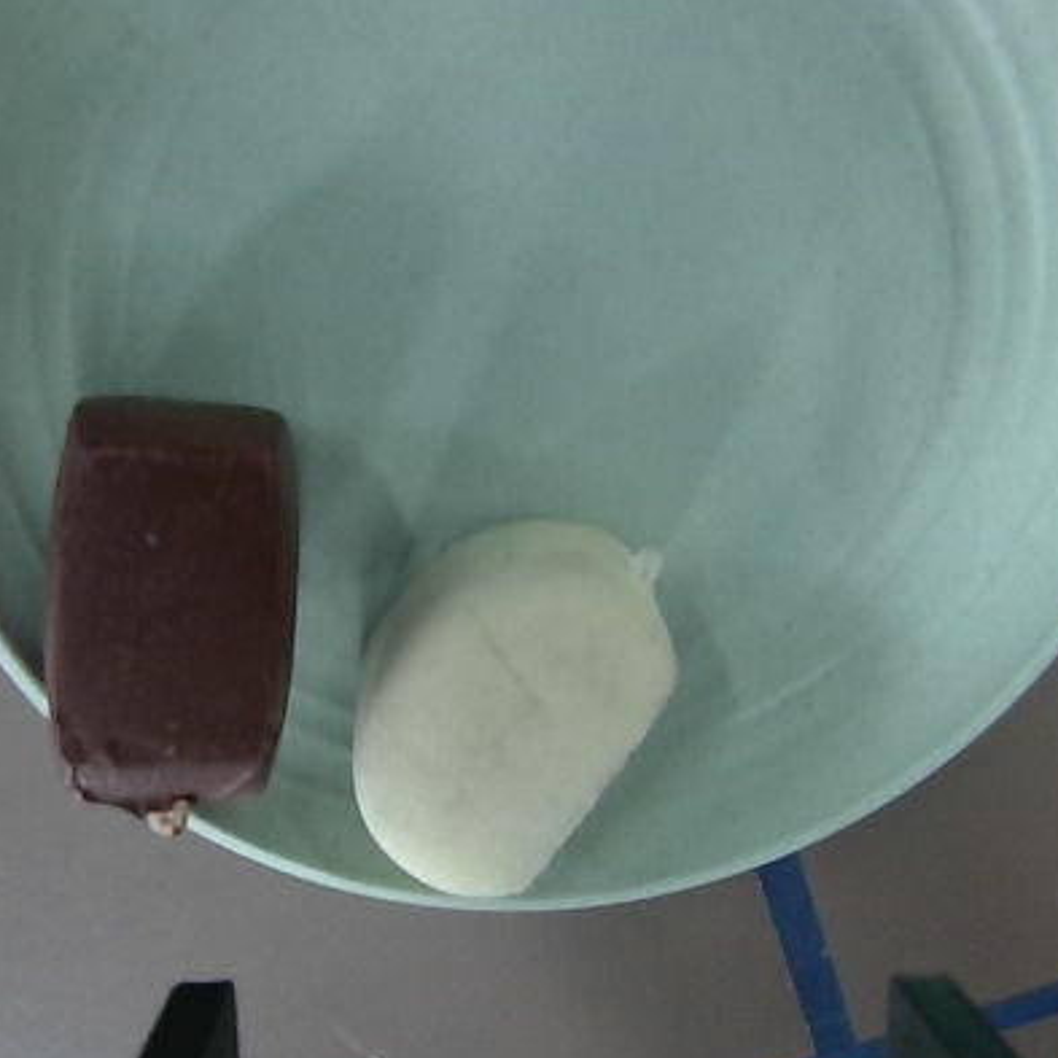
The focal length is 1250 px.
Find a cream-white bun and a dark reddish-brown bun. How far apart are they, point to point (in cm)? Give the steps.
Cream-white bun: pixel (512, 706), depth ~ 19.8 cm
Dark reddish-brown bun: pixel (170, 604), depth ~ 18.2 cm
Offset across the image ~ 5.3 cm
Depth offset = 19.8 - 18.2 = 1.6 cm
Straight-line distance = sqrt(offset across the image**2 + depth offset**2) = sqrt(5.3**2 + 1.6**2) = 5.5 cm
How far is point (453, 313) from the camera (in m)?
0.205
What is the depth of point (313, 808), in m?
0.234
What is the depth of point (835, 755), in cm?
23.4
